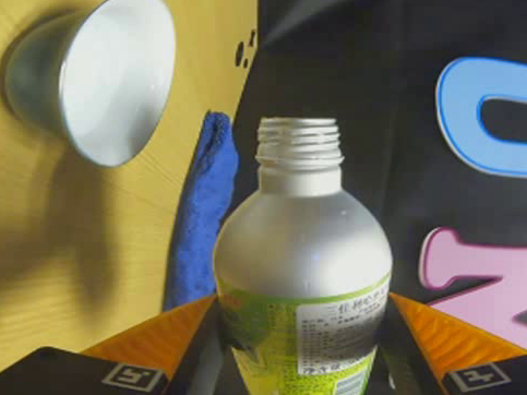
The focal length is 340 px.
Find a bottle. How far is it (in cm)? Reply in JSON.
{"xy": [304, 260], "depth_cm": 9.4}
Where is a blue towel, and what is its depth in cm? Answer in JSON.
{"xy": [207, 192], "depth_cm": 43.1}
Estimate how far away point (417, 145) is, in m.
0.484
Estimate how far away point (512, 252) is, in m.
0.478
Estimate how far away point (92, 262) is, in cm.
20.0
